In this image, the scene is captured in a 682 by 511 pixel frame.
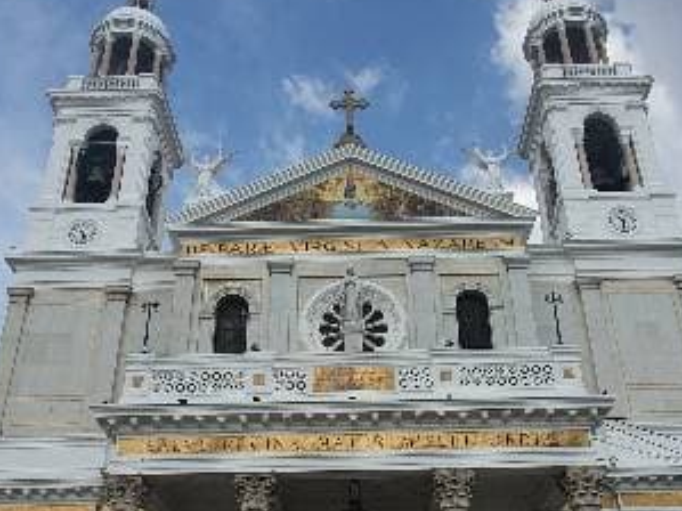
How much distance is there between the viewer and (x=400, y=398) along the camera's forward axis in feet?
58.6

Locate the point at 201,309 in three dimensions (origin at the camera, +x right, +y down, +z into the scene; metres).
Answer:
(-3.51, 1.39, 23.72)

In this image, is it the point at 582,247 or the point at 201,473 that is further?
the point at 582,247

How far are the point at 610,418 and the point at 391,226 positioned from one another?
729 cm

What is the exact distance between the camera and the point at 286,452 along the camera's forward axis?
17.6 meters

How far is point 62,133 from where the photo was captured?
28395 mm

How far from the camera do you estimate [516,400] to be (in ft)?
58.2

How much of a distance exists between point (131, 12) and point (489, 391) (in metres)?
19.5

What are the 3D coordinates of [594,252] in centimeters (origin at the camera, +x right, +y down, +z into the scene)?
(684, -6, 2520)

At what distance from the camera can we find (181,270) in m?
24.3

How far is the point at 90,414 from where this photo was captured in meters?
22.7

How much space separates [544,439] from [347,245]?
8.60 m

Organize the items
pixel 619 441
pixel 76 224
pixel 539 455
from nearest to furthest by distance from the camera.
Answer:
pixel 539 455 → pixel 619 441 → pixel 76 224

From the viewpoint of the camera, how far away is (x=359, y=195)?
25.3m

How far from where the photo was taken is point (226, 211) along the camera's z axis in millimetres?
25026

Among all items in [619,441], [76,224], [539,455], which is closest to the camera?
[539,455]

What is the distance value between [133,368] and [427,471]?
6264mm

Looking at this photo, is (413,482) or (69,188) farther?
(69,188)

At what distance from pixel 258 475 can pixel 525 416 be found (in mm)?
5210

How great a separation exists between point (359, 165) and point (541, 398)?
10.0 meters

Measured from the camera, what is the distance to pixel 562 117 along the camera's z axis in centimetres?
2810

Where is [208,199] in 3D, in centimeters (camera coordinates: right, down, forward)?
(-353, -146, 2531)

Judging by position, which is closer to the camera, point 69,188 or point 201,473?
point 201,473
